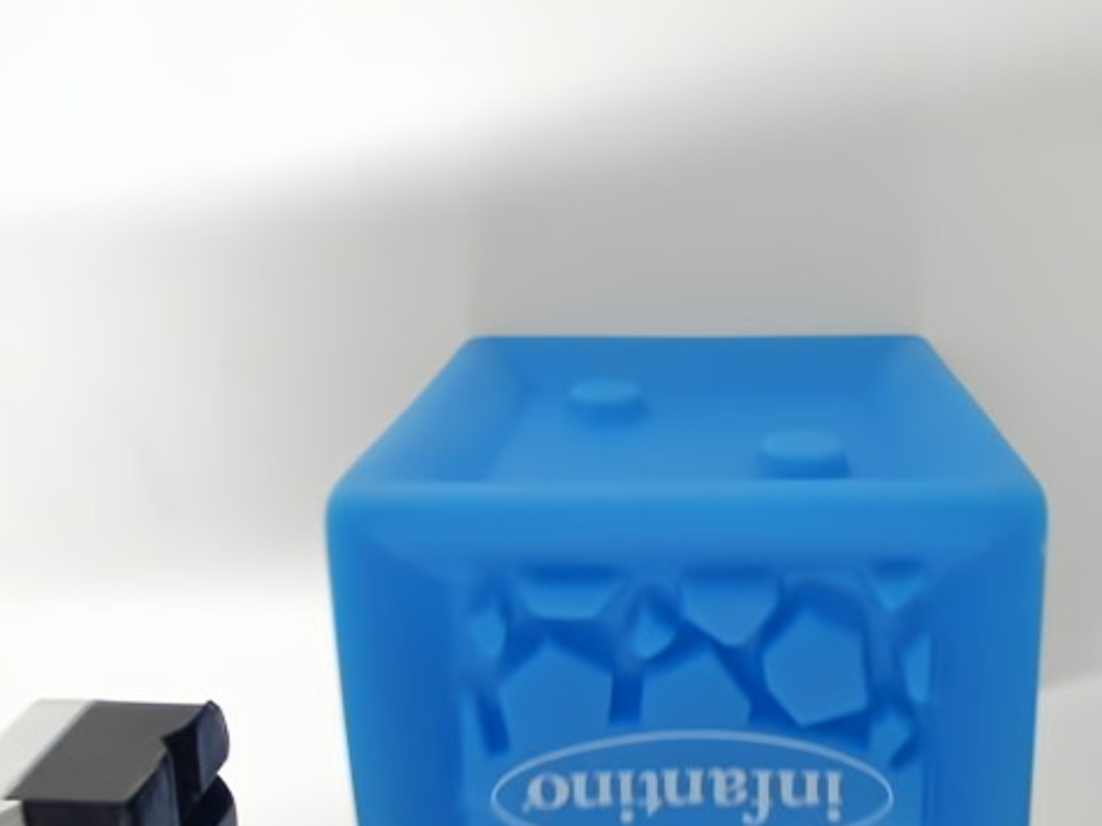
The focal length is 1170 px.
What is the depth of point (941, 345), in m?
0.134
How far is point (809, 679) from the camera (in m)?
0.092
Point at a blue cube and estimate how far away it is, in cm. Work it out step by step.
Position in the image: (688, 602)
Opposite edges: (341, 660), (1036, 660)
Span in the image = 1036 - 341 = 695 px
Real span ≈ 5.3 cm
Distance from the camera = focal length * real span / span in the image = 1170 * 5.3 / 695 = 8.9 cm
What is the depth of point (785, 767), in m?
0.094
